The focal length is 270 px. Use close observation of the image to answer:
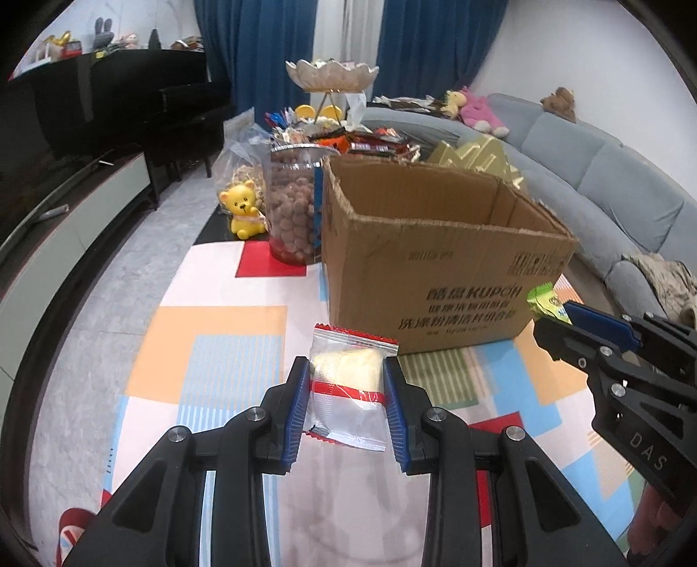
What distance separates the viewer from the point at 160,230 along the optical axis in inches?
44.96

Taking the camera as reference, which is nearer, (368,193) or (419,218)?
(368,193)

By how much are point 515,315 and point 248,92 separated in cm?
260.7

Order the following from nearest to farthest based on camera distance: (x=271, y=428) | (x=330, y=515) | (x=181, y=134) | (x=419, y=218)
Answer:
1. (x=271, y=428)
2. (x=330, y=515)
3. (x=419, y=218)
4. (x=181, y=134)

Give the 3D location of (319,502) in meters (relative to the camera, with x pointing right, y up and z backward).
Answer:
(-0.021, -0.161, -0.164)

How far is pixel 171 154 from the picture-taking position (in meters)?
1.408

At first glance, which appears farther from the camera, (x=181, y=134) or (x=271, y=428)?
(x=181, y=134)

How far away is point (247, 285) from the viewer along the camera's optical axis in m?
0.326

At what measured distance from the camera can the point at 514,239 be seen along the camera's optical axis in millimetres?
169

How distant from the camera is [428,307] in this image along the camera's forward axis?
21.2 cm

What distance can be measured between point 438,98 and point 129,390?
2953 mm

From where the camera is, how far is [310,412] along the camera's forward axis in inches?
4.32

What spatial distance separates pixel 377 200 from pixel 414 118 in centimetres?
178.3

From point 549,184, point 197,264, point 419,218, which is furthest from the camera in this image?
point 549,184

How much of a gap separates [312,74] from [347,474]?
592mm

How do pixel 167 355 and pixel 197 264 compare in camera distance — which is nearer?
pixel 167 355

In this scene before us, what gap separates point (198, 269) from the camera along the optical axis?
0.340 m

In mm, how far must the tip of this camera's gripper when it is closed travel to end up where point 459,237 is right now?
111

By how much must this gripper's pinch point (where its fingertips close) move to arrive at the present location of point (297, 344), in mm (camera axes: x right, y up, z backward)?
(-49, -15, -140)

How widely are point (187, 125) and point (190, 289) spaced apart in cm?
176.0

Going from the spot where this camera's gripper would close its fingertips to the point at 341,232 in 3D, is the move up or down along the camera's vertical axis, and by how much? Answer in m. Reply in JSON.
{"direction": "up", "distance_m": 0.076}

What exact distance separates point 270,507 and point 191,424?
0.340 ft

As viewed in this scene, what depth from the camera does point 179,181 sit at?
162.1 cm

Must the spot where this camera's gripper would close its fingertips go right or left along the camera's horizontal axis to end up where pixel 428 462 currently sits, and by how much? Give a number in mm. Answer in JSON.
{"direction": "right", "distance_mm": 25}

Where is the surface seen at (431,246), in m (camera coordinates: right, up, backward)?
(0.056, 0.033, -0.167)

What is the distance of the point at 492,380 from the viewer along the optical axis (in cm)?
24.9

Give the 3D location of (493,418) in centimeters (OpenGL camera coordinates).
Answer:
(14.9, -12.2, -21.9)
